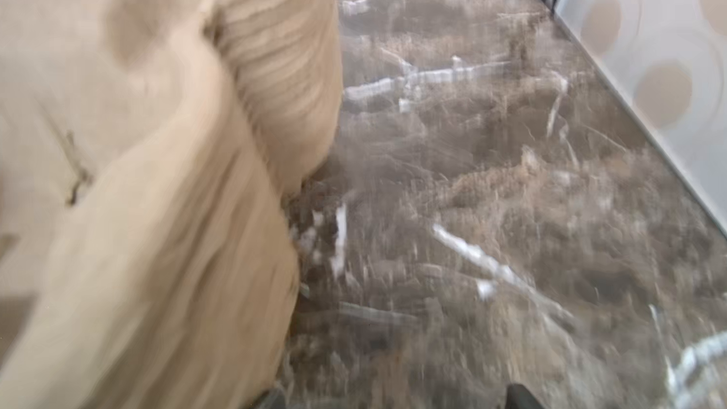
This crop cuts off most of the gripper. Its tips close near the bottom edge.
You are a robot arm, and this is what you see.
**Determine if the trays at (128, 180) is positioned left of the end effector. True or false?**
true

